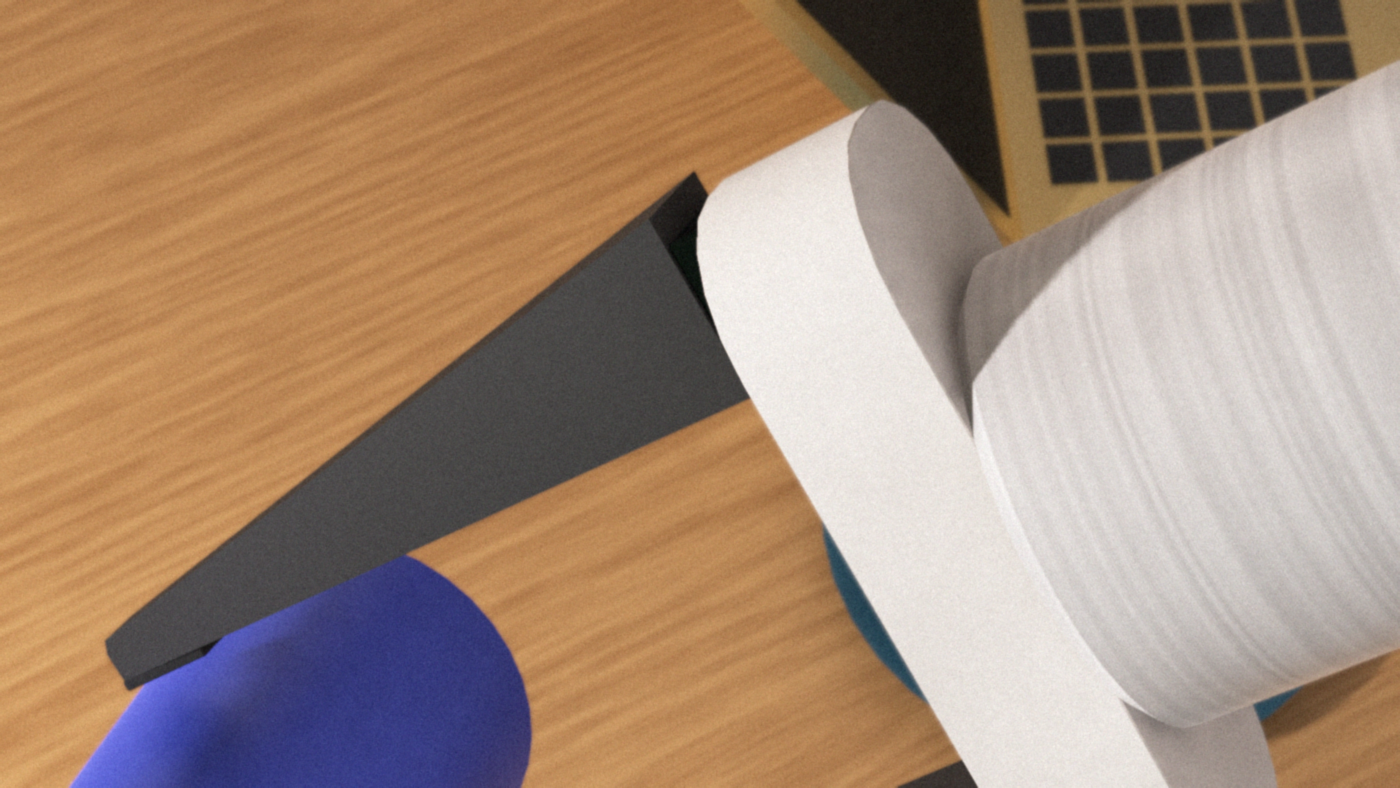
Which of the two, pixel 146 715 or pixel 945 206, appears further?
pixel 146 715

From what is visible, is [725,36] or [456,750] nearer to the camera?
[456,750]

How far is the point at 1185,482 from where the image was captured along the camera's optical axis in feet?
1.129

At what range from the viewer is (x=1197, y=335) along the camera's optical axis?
344 millimetres

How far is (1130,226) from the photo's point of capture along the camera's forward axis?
14.17 inches

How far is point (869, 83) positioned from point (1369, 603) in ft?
1.627

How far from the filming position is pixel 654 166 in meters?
0.935

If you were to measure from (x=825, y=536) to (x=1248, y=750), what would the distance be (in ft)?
1.444

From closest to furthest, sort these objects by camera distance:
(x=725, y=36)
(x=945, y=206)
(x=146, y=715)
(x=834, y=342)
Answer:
(x=834, y=342) → (x=945, y=206) → (x=146, y=715) → (x=725, y=36)

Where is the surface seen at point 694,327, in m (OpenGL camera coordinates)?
(-0.001, 0.009, -0.381)

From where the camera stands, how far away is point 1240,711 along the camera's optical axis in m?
0.411

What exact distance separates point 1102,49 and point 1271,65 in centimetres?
5.8

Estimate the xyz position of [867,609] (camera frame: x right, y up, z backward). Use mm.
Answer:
(51, -65, -834)

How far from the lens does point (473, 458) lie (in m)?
0.402

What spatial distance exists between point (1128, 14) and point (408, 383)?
11.16 inches

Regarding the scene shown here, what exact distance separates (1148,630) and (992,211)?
0.545 m

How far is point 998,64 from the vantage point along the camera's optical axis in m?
0.945

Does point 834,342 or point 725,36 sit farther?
point 725,36

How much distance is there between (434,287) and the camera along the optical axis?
909mm

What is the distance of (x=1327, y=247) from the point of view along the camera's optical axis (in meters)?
0.338

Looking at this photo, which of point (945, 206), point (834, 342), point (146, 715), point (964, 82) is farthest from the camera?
point (964, 82)

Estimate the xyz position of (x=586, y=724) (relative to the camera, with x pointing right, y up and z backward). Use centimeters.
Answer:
(-3.4, -10.0, -83.1)

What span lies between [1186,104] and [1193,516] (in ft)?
2.006
